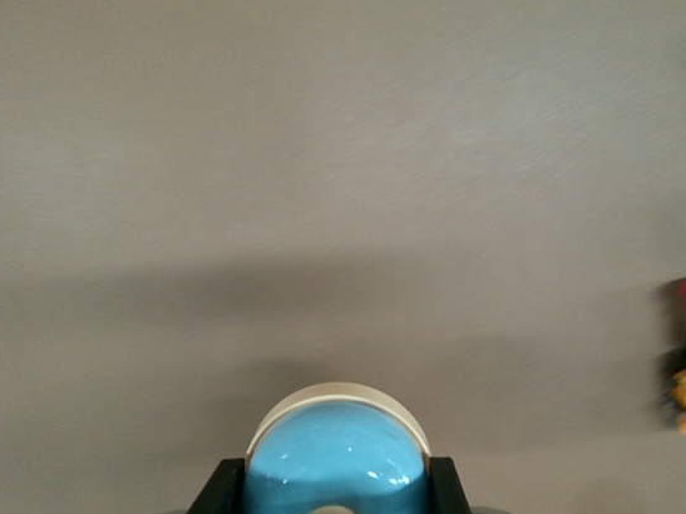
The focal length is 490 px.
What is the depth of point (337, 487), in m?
0.128
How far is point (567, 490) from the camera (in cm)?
26.1
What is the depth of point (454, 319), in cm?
24.4
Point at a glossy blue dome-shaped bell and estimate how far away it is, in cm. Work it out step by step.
Position in the image: (335, 504)
Endpoints: (245, 492), (427, 492)
Size in the image = 427 - 245 = 182 px
Actual size ≈ 5.2 cm
Depth = focal length * actual size / size in the image = 490 * 5.2 / 182 = 14.0 cm
